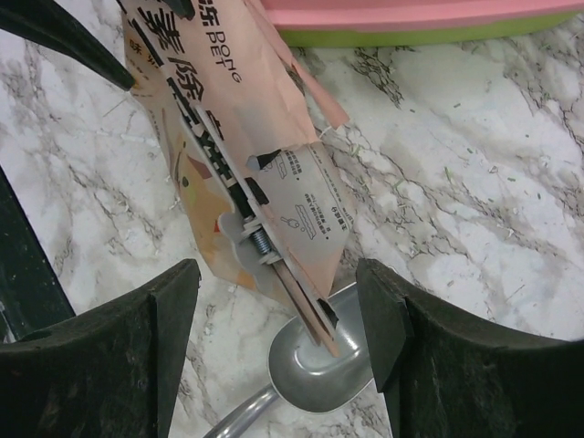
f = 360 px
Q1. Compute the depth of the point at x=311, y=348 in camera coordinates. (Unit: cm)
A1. 33.0 cm

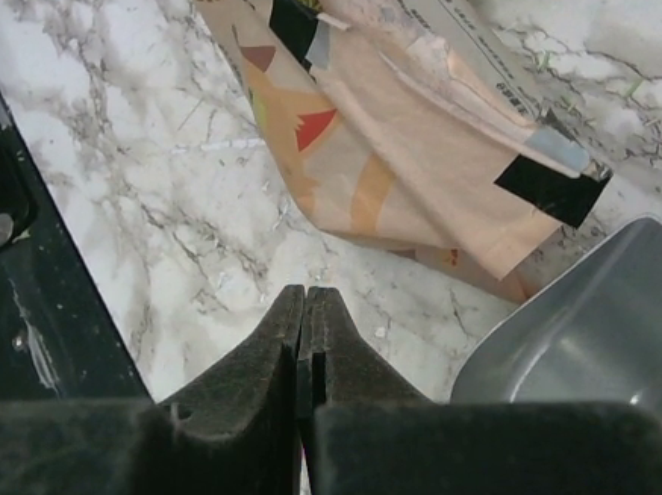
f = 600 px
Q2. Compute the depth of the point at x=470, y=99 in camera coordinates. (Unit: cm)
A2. 16.5 cm

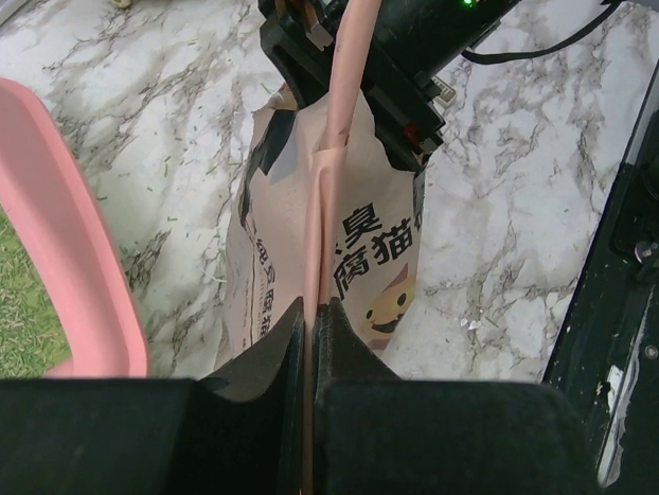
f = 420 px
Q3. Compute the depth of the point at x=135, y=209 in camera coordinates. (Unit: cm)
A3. 41.9 cm

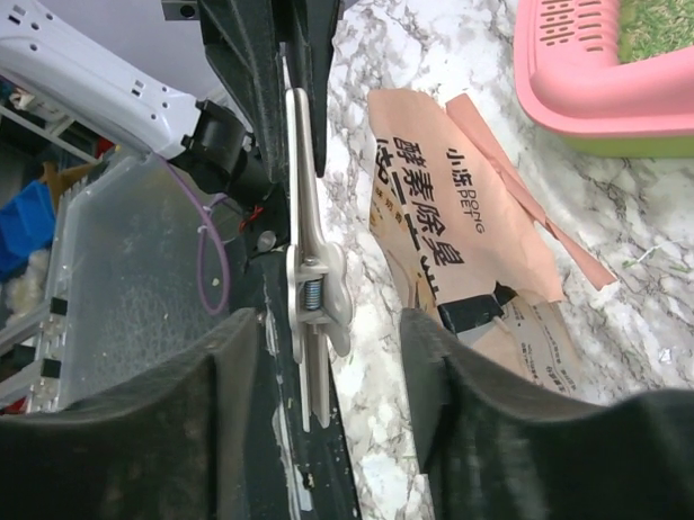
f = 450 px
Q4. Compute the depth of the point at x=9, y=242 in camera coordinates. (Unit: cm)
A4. 206.0 cm

